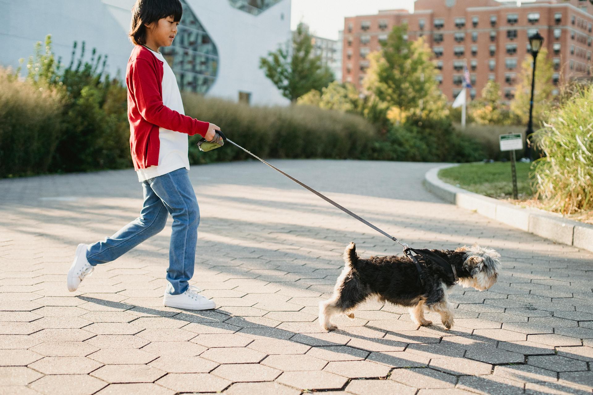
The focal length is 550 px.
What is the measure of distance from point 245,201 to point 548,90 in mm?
57977

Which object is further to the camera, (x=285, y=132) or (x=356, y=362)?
(x=285, y=132)

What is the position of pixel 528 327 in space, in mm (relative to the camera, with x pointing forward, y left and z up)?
(3535, -1493, -838)

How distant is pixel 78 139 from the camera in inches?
579

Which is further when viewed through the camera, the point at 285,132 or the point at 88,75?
the point at 285,132

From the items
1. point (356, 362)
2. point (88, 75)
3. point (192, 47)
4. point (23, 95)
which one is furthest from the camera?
point (192, 47)

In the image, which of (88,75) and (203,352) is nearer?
(203,352)

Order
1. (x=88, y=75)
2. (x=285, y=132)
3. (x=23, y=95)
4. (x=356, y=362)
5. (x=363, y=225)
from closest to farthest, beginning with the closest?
(x=356, y=362)
(x=363, y=225)
(x=23, y=95)
(x=88, y=75)
(x=285, y=132)

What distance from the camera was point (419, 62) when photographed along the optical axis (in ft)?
130

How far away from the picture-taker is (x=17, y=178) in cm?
1277

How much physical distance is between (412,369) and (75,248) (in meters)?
3.96

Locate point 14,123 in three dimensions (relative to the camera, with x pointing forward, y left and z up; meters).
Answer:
(12.65, 6.48, 1.70)

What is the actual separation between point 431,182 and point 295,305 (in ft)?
29.1

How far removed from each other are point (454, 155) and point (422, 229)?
25.6m

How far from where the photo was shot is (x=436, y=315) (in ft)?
12.8

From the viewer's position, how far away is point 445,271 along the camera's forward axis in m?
3.48

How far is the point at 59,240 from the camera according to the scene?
5906mm

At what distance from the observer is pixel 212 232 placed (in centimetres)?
676

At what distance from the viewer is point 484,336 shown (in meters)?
3.38

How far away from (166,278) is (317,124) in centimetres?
2227

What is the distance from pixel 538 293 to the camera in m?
4.35

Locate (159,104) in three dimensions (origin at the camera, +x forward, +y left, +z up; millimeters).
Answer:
(3414, 848, 580)

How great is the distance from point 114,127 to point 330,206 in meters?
8.74
